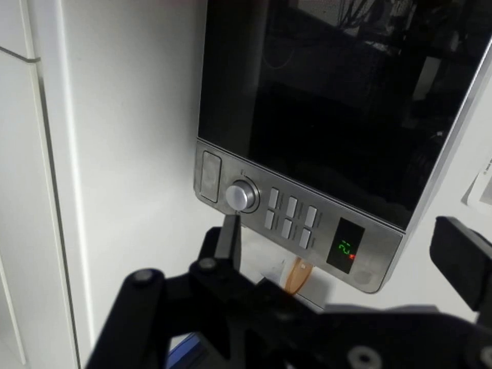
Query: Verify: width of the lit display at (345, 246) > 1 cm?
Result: yes
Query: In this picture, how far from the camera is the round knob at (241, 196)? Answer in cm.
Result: 37.1 cm
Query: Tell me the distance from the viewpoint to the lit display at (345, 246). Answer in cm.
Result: 32.7 cm
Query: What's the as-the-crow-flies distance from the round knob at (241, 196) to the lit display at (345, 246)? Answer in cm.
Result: 11.3 cm
